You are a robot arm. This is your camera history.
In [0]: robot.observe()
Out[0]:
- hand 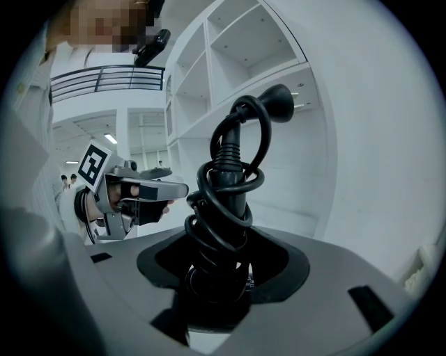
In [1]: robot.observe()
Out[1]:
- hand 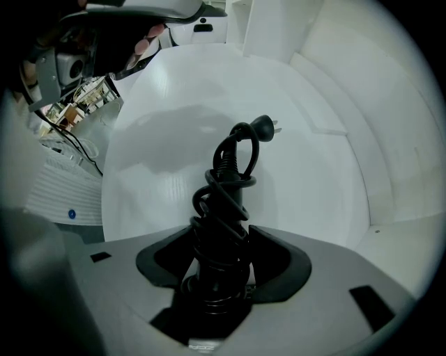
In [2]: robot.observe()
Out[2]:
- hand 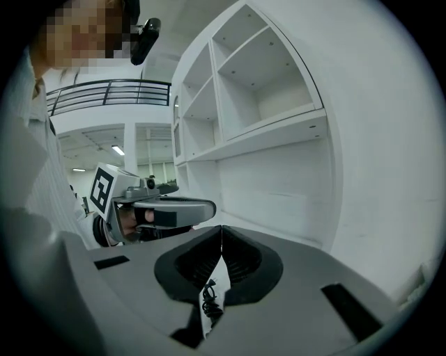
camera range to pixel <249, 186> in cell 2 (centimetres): 59
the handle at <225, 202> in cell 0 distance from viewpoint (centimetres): 9
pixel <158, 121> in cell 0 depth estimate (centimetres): 241
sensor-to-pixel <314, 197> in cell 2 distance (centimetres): 33
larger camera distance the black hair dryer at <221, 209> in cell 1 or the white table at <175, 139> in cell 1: white table
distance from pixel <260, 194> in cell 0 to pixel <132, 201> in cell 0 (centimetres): 52
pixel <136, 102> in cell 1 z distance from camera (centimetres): 15
